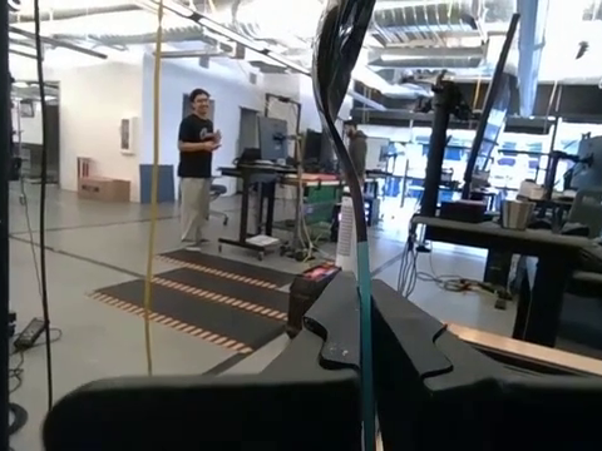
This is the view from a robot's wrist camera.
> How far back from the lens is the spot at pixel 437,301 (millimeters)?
3154
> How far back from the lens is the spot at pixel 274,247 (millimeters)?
4205
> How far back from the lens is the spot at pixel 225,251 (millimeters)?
4127
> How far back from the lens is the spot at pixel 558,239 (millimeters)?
970
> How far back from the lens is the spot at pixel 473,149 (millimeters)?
1032
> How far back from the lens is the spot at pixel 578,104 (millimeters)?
4426
